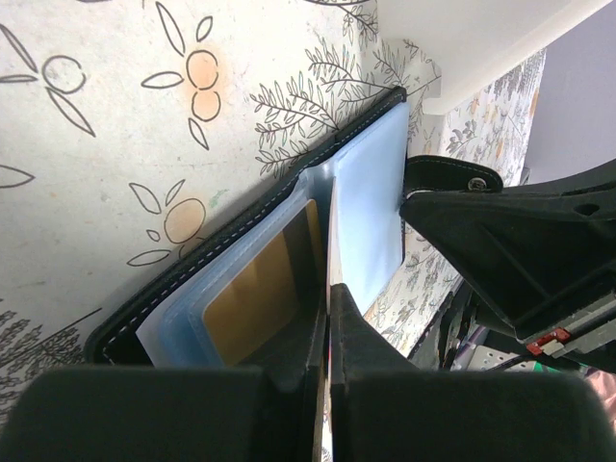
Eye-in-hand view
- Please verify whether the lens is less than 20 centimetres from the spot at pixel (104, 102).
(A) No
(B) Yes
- (B)
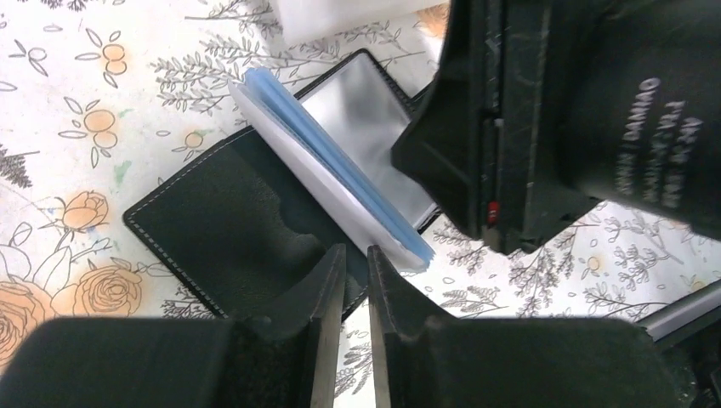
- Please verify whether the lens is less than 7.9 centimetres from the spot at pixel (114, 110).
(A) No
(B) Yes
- (A)
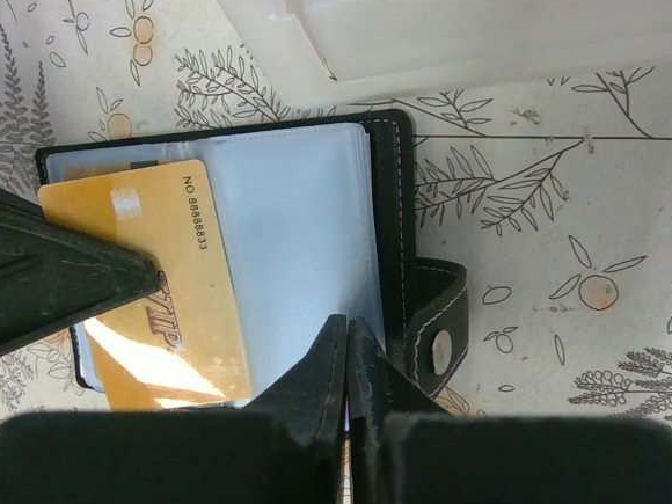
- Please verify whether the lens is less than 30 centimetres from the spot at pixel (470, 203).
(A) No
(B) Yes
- (B)
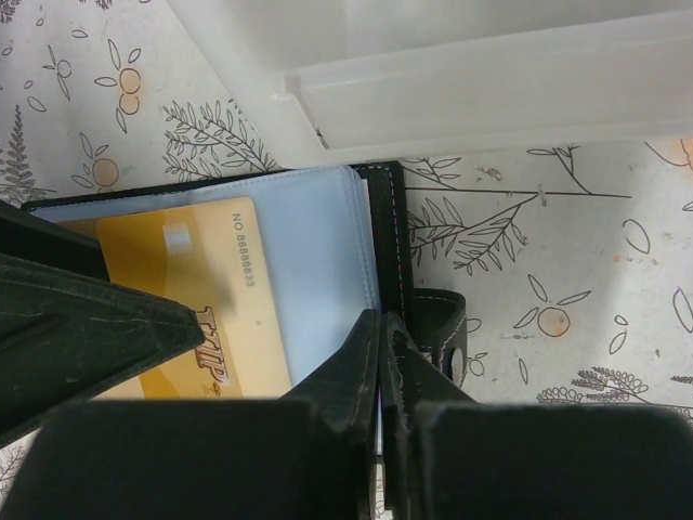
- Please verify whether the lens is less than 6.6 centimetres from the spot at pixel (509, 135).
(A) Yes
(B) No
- (B)
